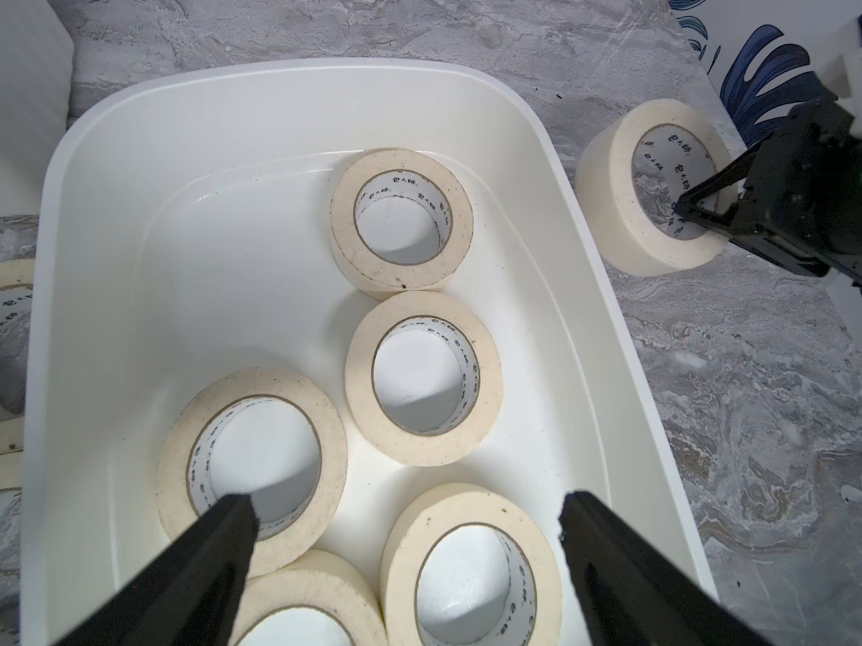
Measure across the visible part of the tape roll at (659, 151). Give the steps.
Physical size ≈ 12.7 cm
Edges: (628, 112), (689, 268)
Size in the image = √((689 − 628)² + (268 − 112)²) = 168 px
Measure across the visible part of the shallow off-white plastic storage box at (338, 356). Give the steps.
Physical size ≈ 33.8 cm
Edges: (29, 356), (636, 357)
Size in the image = √((636 − 29)² + (357 − 356)²) = 607 px
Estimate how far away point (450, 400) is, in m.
0.300
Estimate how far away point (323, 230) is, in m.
0.318
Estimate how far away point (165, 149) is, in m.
0.263
